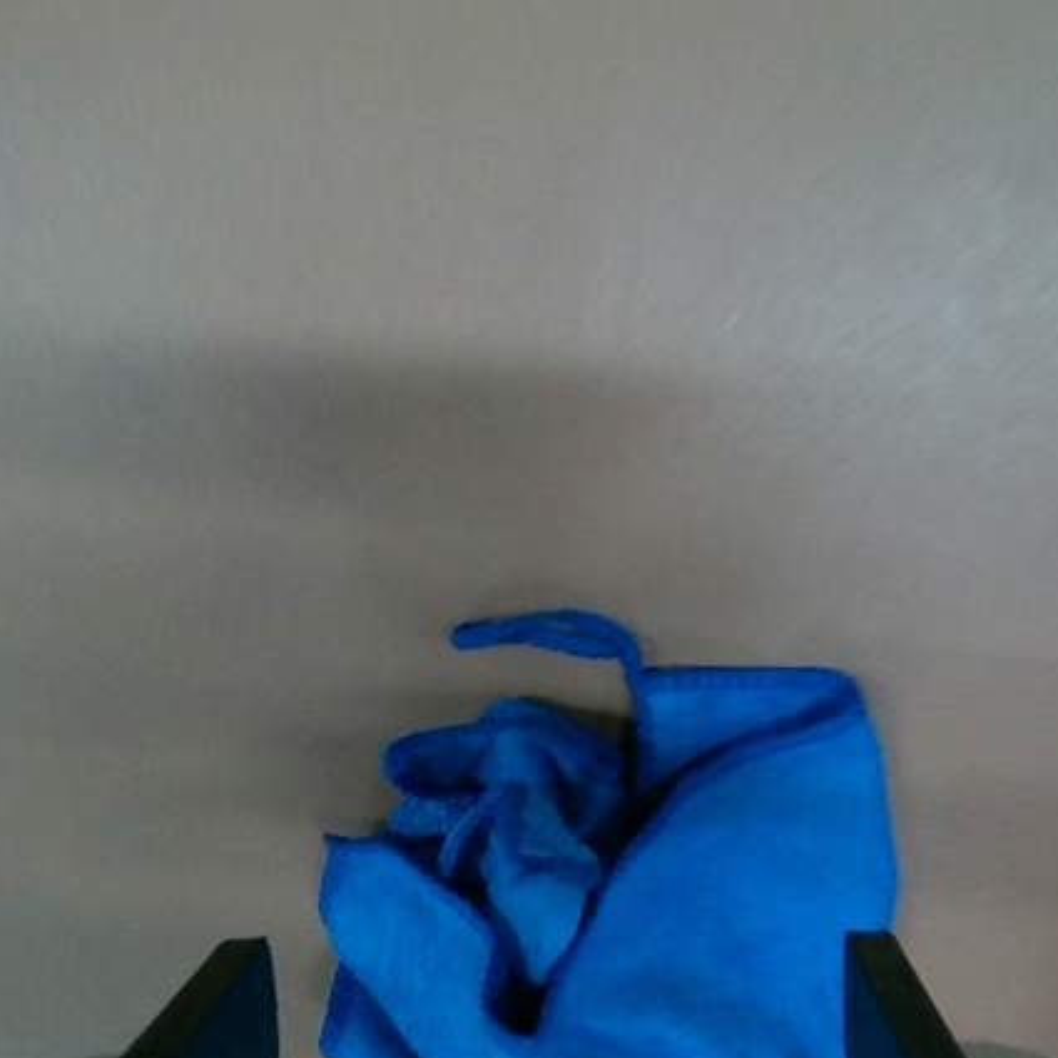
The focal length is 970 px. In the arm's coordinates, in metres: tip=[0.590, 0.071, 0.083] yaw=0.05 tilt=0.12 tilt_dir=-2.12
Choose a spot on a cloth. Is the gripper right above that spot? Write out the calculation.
Cloth: pixel (586, 934)
Spot straight below the gripper: (599, 765)
Gap right in the image ≈ -0.002 m
Gap up in the image ≈ -0.037 m
Image right, in the arm's axes = (cos(yaw), sin(yaw)) = (cos(0.05), sin(0.05)) = (0.999, 0.050)
Image up, in the arm's axes = (-sin(yaw), cos(yaw)) = (-0.050, 0.999)
Move = gap right × image right + gap up × image up = -0.002 × (0.999, 0.050) + (-0.037) × (-0.050, 0.999) = (0.000, -0.037) m
New position = tip + move = (0.590, 0.071) + (0.000, -0.037) = (0.590, 0.034) m
Distance to move = √(0.000² + (-0.037)²) = 0.037 m
Lined up (within 0.02 m)? 0.037 ≥ 0.02, so no
